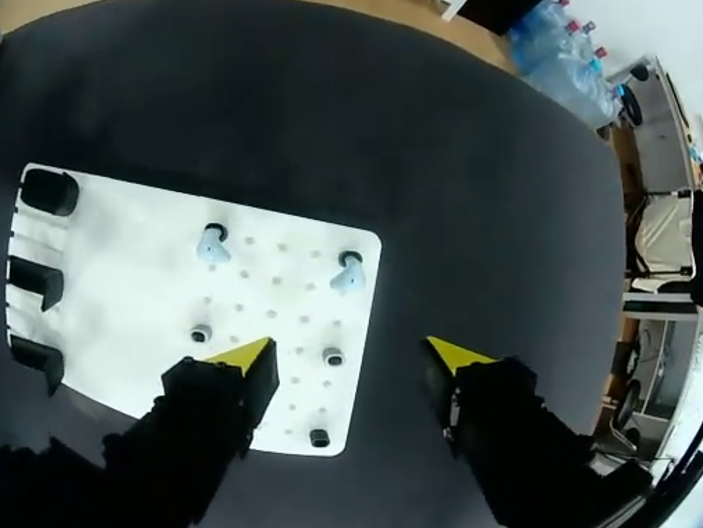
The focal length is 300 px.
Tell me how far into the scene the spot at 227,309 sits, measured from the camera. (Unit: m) 0.159 m
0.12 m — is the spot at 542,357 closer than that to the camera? no
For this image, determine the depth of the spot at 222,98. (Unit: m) 0.162 m
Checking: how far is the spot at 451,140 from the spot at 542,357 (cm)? 21.6 cm
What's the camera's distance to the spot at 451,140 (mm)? 203 mm
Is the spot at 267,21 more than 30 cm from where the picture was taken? no
